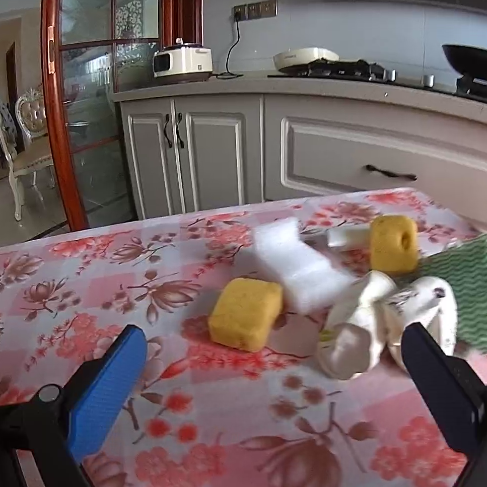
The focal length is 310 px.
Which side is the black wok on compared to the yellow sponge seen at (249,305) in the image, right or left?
right
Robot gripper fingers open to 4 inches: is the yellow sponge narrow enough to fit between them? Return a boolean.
true
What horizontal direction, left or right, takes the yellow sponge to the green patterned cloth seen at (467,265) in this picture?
right
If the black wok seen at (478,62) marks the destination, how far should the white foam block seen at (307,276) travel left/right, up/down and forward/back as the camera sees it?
20.6 inches to the right; 20.2 inches up; 12.9 inches forward
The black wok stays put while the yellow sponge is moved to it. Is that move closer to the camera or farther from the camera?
farther
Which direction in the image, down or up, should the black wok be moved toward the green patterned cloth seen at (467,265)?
down
